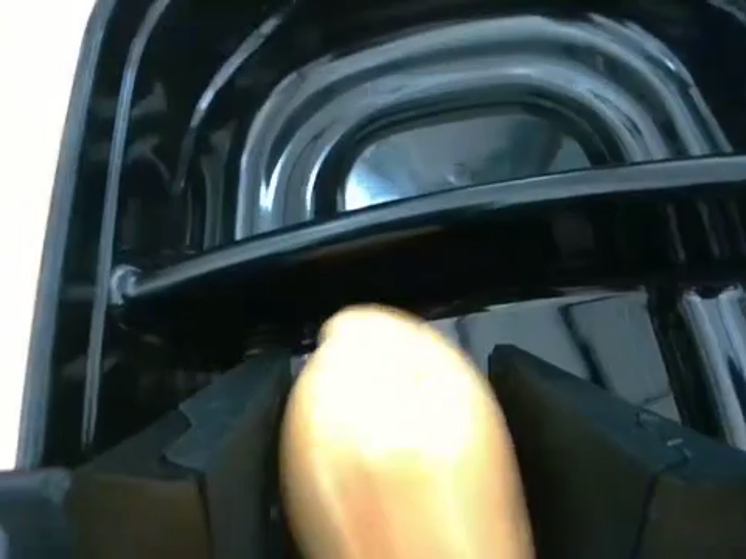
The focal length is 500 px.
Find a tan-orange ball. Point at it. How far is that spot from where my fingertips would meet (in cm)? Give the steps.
Where the fingertips would meet: at (395, 371), depth ≈ 11.0 cm
Tan-orange ball: at (392, 435), depth ≈ 8.0 cm
Ahead = object depth - fingertip depth = 8.0 - 11.0 = -3.0 cm
Right of the fingertips ≈ -0.3 cm
Down from the fingertips ≈ 0.5 cm
Total distance = sqrt(ahead^2 + right^2 + down^2) = sqrt((-3.0)^2 + (-0.3)^2 + 0.5^2) = 3.1 cm
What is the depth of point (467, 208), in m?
0.089
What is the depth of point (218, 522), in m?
0.065
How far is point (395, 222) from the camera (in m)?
0.090
